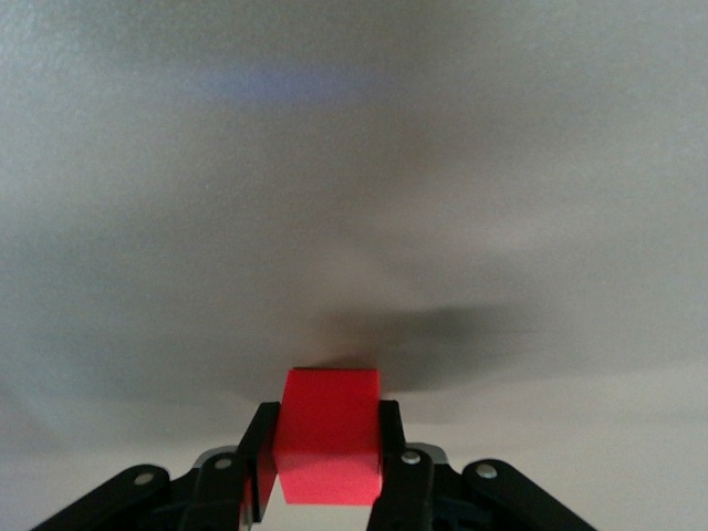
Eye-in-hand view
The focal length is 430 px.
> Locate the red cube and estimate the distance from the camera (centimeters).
(328, 436), 13.8 cm
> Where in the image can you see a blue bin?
I don't see the blue bin anywhere in the frame.
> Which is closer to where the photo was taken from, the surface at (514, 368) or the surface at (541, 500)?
the surface at (541, 500)
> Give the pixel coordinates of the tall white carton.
I can't answer that: there isn't a tall white carton in the photo.
